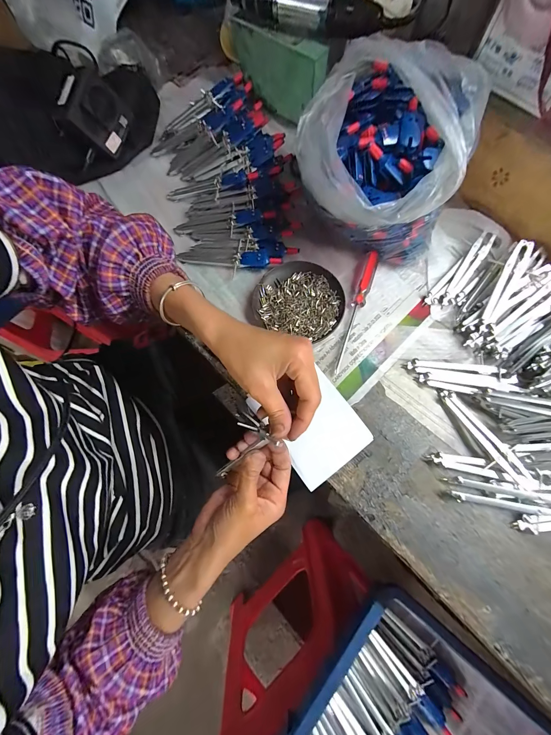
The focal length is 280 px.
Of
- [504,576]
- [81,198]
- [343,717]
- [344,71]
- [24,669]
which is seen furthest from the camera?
[343,717]

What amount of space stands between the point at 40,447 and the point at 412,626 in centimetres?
51.8

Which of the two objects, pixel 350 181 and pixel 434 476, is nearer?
pixel 350 181

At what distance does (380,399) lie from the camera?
1.129 ft

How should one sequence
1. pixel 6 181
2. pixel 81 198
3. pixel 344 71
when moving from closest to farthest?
pixel 6 181 → pixel 81 198 → pixel 344 71

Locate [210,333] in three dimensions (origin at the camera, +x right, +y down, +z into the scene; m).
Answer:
(-0.056, -0.029, 0.240)

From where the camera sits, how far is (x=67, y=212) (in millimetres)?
252

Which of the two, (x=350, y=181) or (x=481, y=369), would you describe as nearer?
(x=350, y=181)

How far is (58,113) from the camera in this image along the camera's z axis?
37.9 cm

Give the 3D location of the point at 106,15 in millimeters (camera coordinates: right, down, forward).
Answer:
(-368, -766, 610)

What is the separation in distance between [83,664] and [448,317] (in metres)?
0.521

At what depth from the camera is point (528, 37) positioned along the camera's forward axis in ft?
0.901

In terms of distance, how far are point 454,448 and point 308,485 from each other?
17.3 cm

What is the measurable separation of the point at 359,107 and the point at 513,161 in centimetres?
20.4

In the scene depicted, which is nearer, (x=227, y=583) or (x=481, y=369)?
(x=481, y=369)

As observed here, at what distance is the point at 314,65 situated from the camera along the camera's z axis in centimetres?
39.0

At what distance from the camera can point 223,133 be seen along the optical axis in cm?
42.5

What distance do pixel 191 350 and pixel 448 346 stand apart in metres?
0.384

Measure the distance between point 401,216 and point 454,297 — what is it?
0.145 m

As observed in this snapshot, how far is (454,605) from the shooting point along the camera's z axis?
0.912ft

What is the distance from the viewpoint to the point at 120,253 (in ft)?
0.853

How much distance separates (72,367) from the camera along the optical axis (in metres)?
0.388

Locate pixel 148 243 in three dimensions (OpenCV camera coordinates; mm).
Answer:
(-123, -120, 272)
